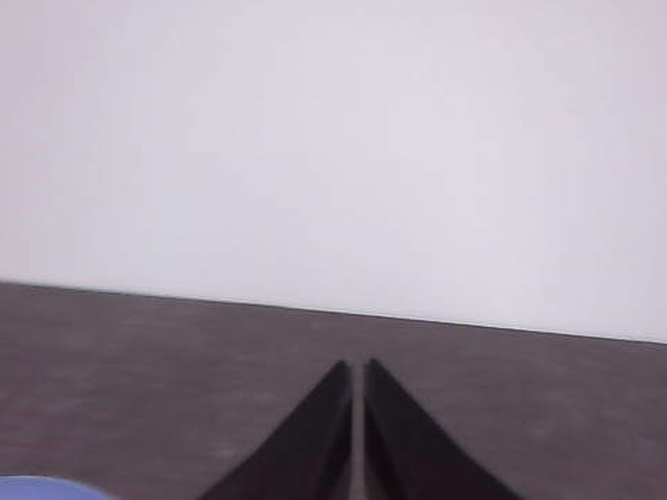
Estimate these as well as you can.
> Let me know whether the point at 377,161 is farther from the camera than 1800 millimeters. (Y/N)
N
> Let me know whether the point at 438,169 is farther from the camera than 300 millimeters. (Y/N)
Y
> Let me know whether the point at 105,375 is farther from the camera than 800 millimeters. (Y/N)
N
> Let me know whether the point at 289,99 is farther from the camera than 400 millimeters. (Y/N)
Y
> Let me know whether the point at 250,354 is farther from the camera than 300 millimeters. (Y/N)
Y
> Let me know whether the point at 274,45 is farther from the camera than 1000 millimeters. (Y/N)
N
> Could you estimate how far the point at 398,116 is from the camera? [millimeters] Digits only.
697
